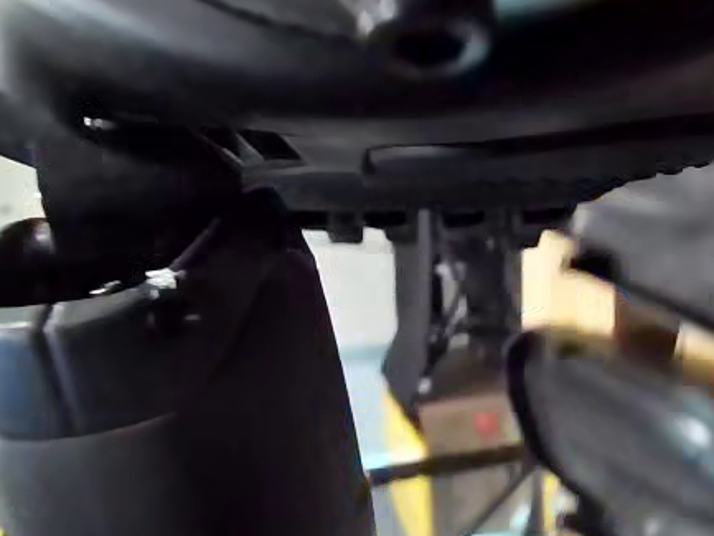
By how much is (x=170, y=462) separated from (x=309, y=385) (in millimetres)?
22

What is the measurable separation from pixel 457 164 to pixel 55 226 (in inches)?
2.13

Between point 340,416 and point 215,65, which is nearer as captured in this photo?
point 215,65

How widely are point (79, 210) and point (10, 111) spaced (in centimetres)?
1.4

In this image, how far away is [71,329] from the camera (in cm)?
5.7

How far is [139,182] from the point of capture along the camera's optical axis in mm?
64

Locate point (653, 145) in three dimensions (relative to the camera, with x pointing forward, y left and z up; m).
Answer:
(0.060, -0.036, 0.015)

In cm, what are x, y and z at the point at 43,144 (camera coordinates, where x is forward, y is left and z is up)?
(6.4, 3.9, 1.5)

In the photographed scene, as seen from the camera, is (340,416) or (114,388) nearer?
(114,388)

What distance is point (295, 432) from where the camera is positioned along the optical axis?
0.237 ft

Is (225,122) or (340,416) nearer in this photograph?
(225,122)

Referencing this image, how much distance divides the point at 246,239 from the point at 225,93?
0.068 feet

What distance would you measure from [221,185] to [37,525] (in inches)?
2.01

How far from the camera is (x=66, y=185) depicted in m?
0.066

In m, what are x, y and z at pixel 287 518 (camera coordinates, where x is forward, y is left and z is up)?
(0.070, 0.010, -0.036)

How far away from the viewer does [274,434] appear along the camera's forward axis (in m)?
0.069

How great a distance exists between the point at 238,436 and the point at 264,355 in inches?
0.44

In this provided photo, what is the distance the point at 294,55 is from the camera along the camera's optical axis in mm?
48

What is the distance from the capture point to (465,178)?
0.226ft

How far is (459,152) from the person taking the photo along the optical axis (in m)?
0.062

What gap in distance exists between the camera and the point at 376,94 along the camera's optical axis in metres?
0.051
